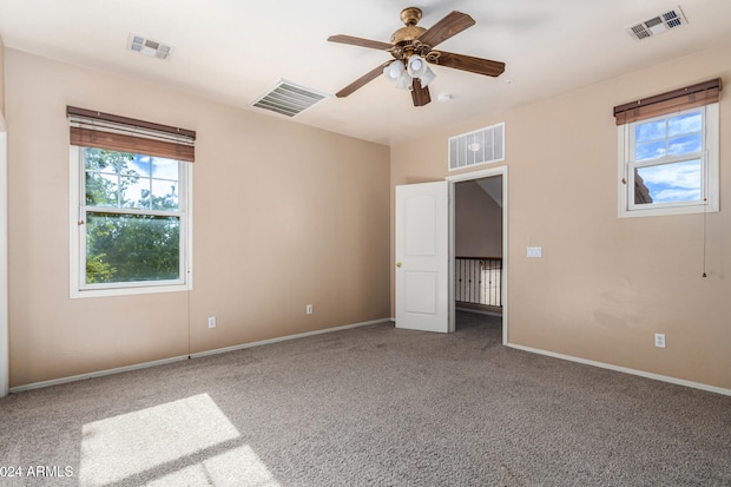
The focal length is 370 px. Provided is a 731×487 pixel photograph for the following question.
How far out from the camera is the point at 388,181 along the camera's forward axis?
5742mm

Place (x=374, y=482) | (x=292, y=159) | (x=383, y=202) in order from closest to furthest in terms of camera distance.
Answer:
(x=374, y=482) < (x=292, y=159) < (x=383, y=202)

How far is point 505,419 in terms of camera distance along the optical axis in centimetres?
247

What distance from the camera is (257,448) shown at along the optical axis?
2125mm

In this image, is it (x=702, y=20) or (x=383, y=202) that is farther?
(x=383, y=202)

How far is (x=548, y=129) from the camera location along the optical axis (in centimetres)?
392

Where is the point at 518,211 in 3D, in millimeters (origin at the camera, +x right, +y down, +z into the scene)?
(1763, -369, 4212)

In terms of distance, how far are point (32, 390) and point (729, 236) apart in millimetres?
5689

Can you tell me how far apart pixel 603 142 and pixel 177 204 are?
4305 mm

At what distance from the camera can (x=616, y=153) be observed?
11.3 feet

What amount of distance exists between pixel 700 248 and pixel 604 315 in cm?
96

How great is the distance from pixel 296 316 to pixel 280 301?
318mm

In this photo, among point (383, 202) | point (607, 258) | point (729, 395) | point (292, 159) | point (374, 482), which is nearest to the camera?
point (374, 482)

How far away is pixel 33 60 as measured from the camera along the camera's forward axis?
3.02 m

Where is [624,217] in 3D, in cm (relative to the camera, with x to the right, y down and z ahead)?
(241, -24, 339)

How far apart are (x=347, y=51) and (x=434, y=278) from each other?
10.1ft

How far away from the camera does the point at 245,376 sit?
3291 mm

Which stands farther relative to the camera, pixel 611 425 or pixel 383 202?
pixel 383 202

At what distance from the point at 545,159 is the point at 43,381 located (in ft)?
16.9

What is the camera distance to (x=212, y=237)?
156 inches

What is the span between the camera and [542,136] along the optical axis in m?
3.97

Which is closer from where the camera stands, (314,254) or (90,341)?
(90,341)

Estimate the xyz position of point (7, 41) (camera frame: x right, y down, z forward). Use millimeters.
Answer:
(-2778, -1566, 2839)
